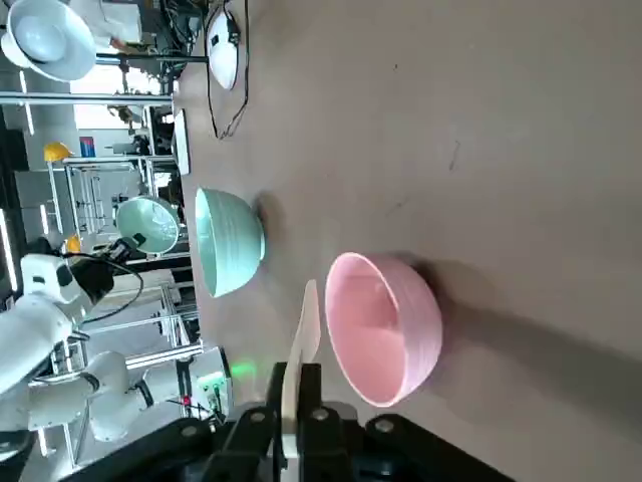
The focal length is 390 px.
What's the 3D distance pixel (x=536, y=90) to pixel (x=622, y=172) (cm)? 6.3cm
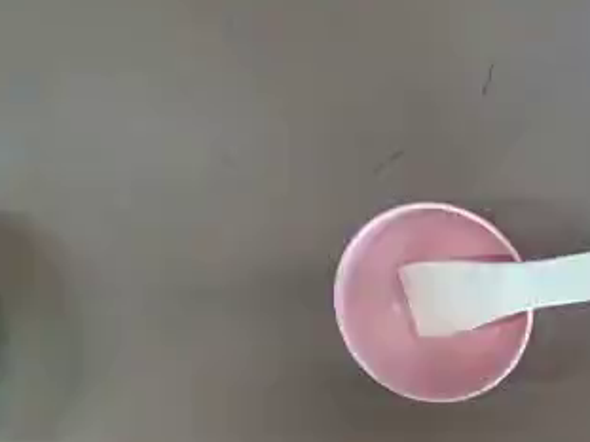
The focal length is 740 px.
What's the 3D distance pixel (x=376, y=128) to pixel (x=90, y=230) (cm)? 24.8cm
